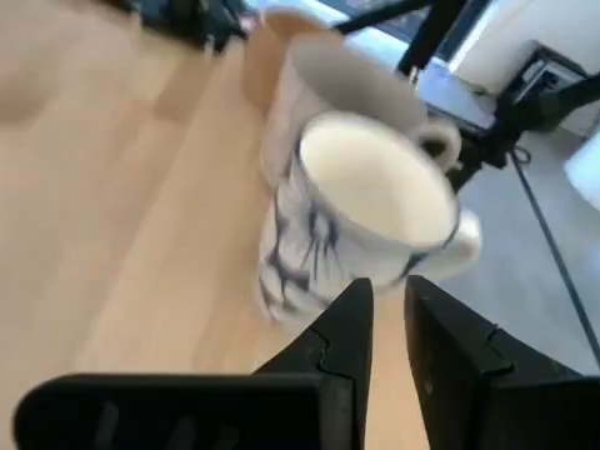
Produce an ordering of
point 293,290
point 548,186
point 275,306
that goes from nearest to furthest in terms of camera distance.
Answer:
point 293,290 < point 275,306 < point 548,186

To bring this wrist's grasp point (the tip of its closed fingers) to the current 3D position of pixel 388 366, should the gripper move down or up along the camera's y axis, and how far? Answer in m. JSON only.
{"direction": "down", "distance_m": 0.075}

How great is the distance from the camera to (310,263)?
7.71 inches

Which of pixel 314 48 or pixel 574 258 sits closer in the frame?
pixel 314 48

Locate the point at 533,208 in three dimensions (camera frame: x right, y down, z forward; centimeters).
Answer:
(135.2, -9.9, 221.1)

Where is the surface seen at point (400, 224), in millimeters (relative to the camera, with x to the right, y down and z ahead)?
(50, 0, 197)

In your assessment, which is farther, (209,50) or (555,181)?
(555,181)

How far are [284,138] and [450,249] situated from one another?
0.426ft

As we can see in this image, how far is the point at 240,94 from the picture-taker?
0.399 meters

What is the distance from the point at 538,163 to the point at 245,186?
2889 mm

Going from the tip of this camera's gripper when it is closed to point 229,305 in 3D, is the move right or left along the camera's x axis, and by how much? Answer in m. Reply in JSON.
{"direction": "left", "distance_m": 0.064}

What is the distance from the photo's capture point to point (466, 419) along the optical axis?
2.28 inches

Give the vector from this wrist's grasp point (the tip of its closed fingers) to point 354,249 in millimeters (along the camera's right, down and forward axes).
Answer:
(3, -9, 69)

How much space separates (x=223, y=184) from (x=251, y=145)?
0.060m

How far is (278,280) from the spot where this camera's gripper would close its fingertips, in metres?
0.120

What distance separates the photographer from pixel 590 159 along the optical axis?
266.8 centimetres

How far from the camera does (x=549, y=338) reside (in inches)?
60.87

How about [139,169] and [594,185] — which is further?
[594,185]

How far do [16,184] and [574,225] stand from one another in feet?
8.698

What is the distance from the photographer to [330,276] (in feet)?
0.634

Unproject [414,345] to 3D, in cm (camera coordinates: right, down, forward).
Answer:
(2.4, 2.5, 8.2)

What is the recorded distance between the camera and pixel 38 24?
58.8 cm

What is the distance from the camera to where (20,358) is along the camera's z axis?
324 mm

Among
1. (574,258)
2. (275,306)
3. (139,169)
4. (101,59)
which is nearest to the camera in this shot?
(275,306)

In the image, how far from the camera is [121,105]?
0.546m

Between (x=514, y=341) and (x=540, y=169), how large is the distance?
3014mm

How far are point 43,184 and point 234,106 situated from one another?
21.1cm
